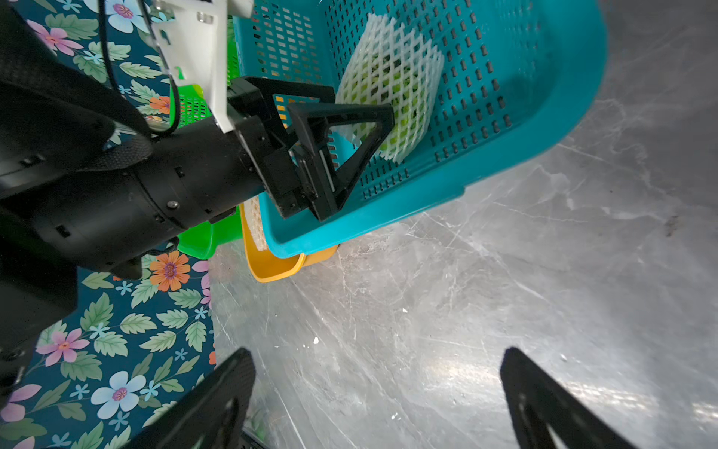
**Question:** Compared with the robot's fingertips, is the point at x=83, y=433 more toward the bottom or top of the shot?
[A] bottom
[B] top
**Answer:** A

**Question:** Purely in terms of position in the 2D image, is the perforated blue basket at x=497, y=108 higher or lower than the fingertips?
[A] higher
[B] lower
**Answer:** A

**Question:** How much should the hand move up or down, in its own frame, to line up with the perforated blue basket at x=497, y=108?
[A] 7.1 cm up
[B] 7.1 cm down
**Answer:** A

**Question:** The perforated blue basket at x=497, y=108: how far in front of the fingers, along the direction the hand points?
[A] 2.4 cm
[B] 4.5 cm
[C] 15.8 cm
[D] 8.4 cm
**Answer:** C

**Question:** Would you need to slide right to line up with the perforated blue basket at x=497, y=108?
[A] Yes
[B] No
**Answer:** A

